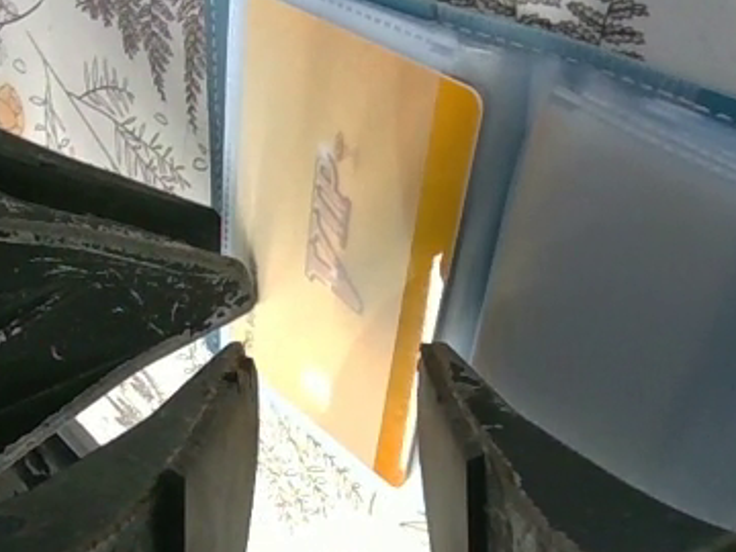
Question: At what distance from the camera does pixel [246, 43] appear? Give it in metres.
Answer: 0.166 metres

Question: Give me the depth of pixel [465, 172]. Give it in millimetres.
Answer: 142 millimetres

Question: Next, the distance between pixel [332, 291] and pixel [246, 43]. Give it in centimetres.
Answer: 5.0 centimetres

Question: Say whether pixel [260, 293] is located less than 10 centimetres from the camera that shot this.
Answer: nope

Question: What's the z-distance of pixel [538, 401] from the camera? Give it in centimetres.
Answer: 14.9 centimetres

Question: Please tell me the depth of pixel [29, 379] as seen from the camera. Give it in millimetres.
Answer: 171 millimetres

